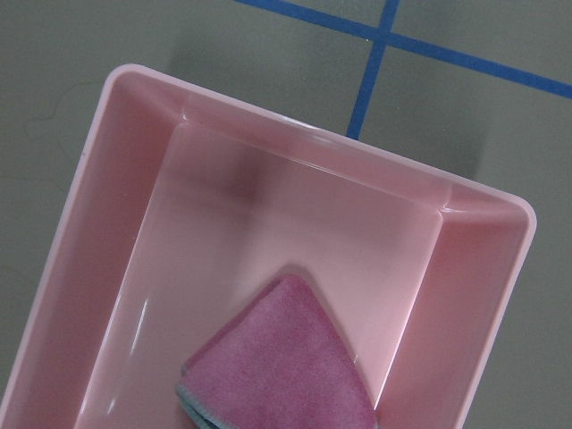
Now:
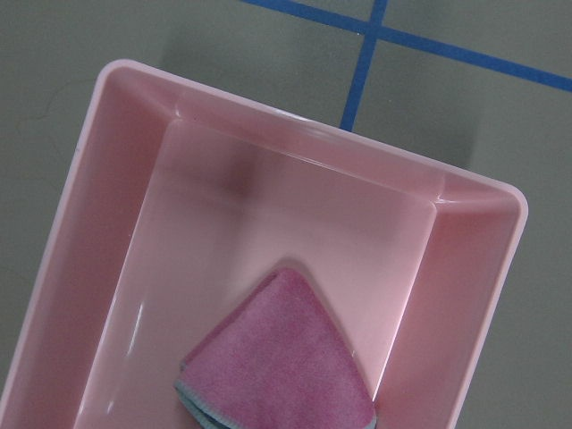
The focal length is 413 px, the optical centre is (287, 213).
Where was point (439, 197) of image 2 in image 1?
[445, 206]
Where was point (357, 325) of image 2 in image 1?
[361, 333]
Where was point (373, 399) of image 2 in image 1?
[374, 408]
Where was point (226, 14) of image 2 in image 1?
[235, 18]
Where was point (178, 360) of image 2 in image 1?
[180, 364]
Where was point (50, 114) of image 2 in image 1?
[57, 116]
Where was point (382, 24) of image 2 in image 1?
[392, 31]
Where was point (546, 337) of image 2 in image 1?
[551, 349]
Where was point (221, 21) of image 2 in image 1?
[229, 24]
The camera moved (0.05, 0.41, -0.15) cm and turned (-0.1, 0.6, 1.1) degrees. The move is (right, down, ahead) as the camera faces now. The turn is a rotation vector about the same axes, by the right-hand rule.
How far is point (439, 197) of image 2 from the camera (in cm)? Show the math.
Match in image 1: (445, 206)
Lens distortion: small
Corrected for the turn = (445, 206) rotated by (0.1, -0.6, -1.1) degrees = (440, 202)
Disparity in y = 202 - 197 = 5 px, too small to triangulate
Depth: about 30.4 cm
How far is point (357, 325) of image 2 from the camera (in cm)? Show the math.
Match in image 1: (361, 333)
Lens distortion: small
Corrected for the turn = (361, 333) rotated by (0.1, -0.6, -1.1) degrees = (359, 331)
Disparity in y = 331 - 325 = 6 px, too small to triangulate
Depth: about 32.4 cm
